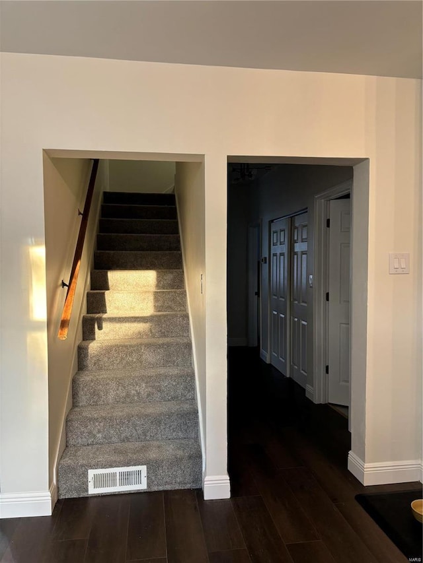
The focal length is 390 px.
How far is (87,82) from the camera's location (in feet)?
6.89

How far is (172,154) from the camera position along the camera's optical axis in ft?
7.24

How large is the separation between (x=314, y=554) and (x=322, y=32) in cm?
246

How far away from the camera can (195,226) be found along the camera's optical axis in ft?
9.16

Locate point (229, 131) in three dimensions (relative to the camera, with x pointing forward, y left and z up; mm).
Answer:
(2219, -102, 848)

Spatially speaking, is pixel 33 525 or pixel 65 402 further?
pixel 65 402

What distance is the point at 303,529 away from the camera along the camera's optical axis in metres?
2.04

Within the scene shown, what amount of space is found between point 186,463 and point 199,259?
4.18ft

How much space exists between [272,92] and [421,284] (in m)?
1.44

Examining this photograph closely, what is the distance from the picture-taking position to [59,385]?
2.41 m

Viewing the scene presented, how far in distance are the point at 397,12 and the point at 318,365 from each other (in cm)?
282

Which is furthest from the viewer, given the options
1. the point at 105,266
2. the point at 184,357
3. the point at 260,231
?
the point at 260,231

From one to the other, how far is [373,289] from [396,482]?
1.21 m

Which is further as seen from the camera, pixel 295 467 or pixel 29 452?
pixel 295 467

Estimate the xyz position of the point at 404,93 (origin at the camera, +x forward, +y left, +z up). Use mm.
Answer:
(2342, -1148, 1119)

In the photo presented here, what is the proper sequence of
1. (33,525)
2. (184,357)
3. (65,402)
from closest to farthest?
(33,525) → (65,402) → (184,357)

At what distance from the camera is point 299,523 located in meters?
2.08

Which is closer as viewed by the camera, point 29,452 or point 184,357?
point 29,452

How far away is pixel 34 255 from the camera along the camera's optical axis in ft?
6.95

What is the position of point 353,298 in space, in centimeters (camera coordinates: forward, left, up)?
(254, -92, -11)

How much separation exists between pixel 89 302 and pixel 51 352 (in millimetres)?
1158

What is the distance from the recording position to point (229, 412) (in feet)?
11.8

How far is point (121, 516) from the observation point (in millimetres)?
2146
